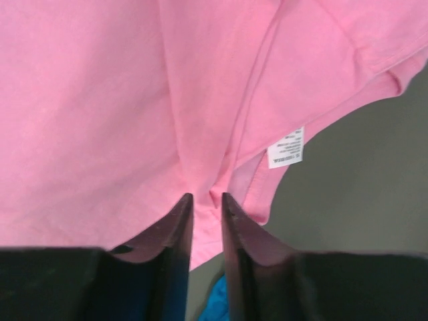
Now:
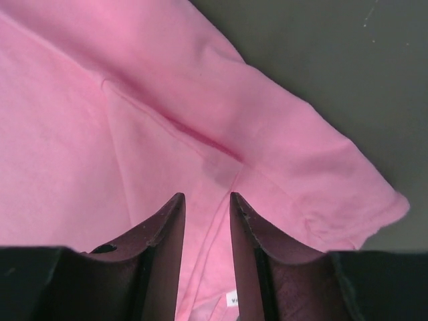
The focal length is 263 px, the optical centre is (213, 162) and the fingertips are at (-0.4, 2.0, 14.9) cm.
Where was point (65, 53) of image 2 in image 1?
out of view
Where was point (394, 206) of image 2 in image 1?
out of view
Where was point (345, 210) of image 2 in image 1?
[399, 28]
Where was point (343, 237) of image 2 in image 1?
[395, 64]
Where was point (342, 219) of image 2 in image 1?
[396, 38]
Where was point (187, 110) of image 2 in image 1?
out of view
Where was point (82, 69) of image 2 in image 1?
out of view
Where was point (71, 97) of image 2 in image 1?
out of view
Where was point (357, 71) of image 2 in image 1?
out of view
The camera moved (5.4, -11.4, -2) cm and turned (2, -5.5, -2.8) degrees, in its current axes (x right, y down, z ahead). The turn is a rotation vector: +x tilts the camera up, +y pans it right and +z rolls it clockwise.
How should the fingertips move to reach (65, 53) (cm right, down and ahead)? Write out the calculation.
In image 1: out of view, so can't triangulate
Estimated depth ≈ 17.0 cm
Right of the camera ≈ -9.8 cm
Down from the camera ≈ -7.1 cm
From the fingertips = (right, down, depth) - fingertips = (-9.8, -7.1, 17.0) - (-0.4, 2.0, 14.9) = (-9.4, -9.1, 2.1) cm
Between the fingers? no
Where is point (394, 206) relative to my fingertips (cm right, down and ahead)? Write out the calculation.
In image 1: out of view, so can't triangulate
Estimated depth ≈ 17.7 cm
Right of the camera = (x - centre x) · depth / focal length = (394 - 213) · 17.7 / 263 = 12.2 cm
Down from the camera = (y - centre y) · depth / focal length = (206 - 162) · 17.7 / 263 = 3.0 cm
From the fingertips = (right, down, depth) - fingertips = (12.2, 3.0, 17.7) - (-0.4, 2.0, 14.9) = (12.6, 1.0, 2.8) cm
Between the fingers? no
